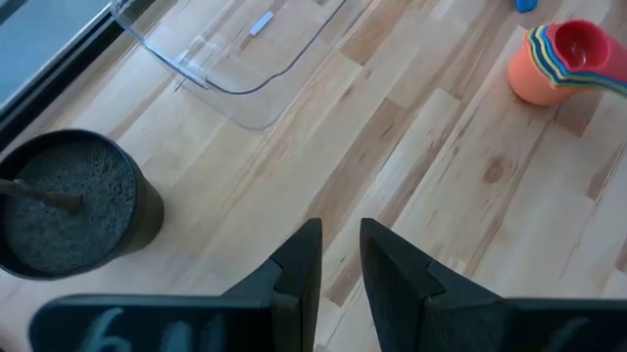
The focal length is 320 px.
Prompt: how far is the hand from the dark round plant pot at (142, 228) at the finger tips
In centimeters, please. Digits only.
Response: 24.5

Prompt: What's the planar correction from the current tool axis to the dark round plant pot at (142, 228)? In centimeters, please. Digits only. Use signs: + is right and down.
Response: -16.8, 8.5

